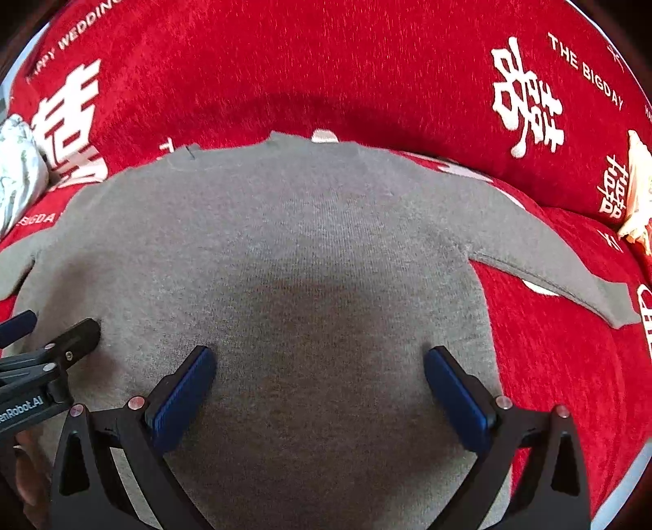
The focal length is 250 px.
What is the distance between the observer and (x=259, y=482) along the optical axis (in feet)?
0.242

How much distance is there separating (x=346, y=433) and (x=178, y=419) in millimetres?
66

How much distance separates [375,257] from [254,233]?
0.260 feet

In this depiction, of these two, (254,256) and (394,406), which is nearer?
(394,406)

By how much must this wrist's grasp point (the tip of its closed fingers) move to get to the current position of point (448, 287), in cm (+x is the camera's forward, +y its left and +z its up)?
(0.1, -7.2, 3.2)

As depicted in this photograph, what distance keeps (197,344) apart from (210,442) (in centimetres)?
4.8

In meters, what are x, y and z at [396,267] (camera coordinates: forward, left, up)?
(0.142, -0.045, 0.006)

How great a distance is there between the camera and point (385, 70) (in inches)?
8.23

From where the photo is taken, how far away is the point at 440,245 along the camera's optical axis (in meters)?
0.149

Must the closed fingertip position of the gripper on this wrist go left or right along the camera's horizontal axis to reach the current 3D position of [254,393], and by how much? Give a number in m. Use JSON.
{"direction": "left", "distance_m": 0.029}

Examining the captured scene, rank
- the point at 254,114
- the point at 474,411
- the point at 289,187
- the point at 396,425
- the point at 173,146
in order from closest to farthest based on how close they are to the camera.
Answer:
the point at 474,411 < the point at 396,425 < the point at 289,187 < the point at 254,114 < the point at 173,146

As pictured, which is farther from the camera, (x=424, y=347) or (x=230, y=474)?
(x=424, y=347)

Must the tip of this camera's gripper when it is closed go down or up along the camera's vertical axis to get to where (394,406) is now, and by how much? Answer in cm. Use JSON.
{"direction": "down", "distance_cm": 1.9}

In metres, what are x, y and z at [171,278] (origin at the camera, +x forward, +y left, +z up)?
(0.135, 0.091, 0.000)

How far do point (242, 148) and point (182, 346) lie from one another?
0.874 feet

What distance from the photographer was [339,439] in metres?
0.087

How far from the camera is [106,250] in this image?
0.151 metres

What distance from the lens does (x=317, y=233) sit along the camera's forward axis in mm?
159

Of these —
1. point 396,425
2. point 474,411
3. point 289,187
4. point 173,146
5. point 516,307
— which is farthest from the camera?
point 173,146

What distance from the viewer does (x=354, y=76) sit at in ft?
0.714

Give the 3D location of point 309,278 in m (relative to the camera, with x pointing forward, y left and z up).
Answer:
(0.137, 0.005, 0.000)

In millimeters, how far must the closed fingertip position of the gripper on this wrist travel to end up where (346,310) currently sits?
24

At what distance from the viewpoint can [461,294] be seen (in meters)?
0.125

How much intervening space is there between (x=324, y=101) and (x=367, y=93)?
0.053 m

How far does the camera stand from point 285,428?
0.293 feet

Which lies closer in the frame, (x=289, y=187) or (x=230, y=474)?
(x=230, y=474)

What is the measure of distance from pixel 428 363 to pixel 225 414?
93mm
